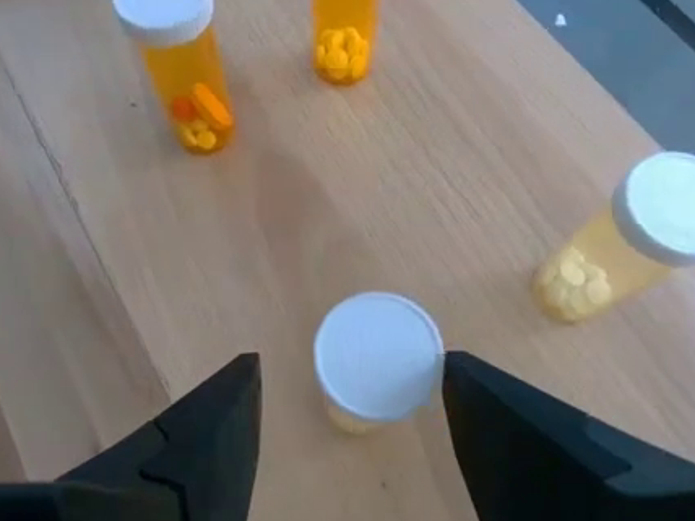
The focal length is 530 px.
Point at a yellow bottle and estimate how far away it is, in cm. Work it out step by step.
Position in the image: (356, 38)
Endpoints: (314, 37), (374, 37)
Size in pixels = 374 - 314 = 60 px
Actual size ≈ 2.2 cm
Depth = focal length × actual size / size in pixels = 530 × 2.2 / 60 = 19.4 cm
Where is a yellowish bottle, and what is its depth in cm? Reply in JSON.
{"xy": [669, 224], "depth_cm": 11.5}
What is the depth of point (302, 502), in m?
0.15
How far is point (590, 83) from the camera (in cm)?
20.5
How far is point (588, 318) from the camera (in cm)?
17.0
